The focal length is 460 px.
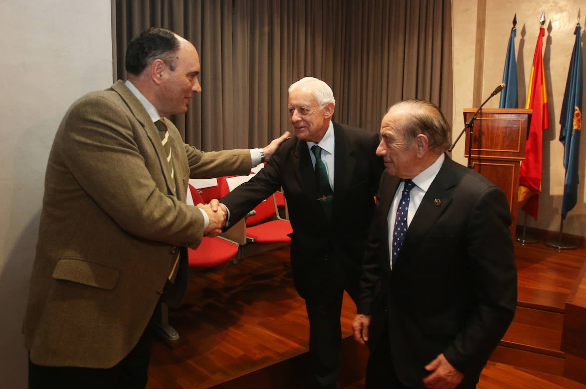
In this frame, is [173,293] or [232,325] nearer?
[173,293]

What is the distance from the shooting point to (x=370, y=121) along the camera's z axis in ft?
20.9

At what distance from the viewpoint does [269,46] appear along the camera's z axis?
531 centimetres

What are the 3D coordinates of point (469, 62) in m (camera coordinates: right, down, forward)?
(2.04, -1.53, 5.46)

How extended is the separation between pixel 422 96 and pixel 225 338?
418 centimetres

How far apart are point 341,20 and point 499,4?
193 cm

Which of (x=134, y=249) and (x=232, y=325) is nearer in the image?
(x=134, y=249)

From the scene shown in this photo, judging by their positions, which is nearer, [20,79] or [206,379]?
[20,79]

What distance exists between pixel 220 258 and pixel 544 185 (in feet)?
13.8

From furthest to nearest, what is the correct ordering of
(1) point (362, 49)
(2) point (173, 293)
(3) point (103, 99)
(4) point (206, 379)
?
(1) point (362, 49)
(4) point (206, 379)
(2) point (173, 293)
(3) point (103, 99)

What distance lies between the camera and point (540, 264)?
14.1ft

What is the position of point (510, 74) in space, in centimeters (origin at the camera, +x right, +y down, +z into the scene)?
(240, -133, 521)

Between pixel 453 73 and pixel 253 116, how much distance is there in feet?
8.05

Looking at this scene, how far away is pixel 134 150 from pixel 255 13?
4.09m

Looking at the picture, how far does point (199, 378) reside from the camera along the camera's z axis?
239cm

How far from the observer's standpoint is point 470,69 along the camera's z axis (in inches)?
215

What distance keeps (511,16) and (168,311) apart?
4.96m

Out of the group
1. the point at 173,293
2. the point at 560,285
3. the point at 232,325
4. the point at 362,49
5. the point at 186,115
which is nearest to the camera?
the point at 173,293

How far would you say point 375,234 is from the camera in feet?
5.75

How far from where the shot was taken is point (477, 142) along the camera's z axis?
14.4ft

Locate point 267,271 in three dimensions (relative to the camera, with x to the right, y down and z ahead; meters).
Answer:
(-0.23, 0.69, 4.10)

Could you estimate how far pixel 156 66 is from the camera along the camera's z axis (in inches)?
61.0

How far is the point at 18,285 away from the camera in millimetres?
1819
